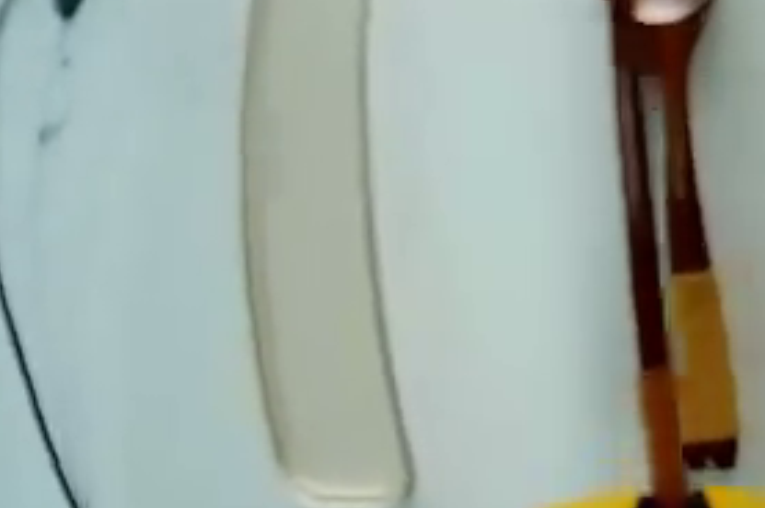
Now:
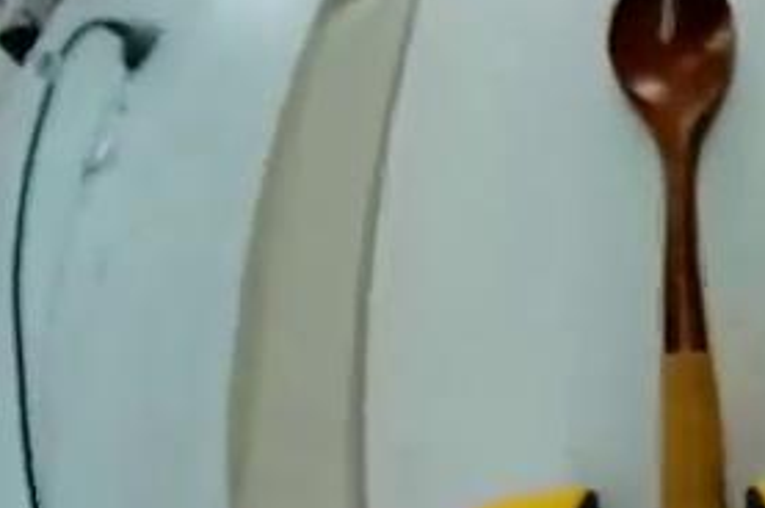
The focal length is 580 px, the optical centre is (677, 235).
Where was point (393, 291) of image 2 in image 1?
[402, 226]
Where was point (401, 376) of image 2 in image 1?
[424, 309]
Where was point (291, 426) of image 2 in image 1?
[322, 369]
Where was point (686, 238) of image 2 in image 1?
[685, 165]
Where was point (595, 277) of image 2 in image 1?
[599, 200]
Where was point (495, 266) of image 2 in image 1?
[501, 194]
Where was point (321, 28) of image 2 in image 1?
out of view
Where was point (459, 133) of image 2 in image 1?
[444, 57]
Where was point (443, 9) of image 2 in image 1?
out of view
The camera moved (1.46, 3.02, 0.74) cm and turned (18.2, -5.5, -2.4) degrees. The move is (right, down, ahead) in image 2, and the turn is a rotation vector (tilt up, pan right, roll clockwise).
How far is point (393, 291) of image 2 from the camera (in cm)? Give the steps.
Same point in image 1: (402, 226)
Lens distortion: too large to triangulate
Depth by eye ≈ 15.7 cm
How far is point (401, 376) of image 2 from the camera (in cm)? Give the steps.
Same point in image 1: (424, 309)
Lens distortion: too large to triangulate
Depth by eye ≈ 14.6 cm
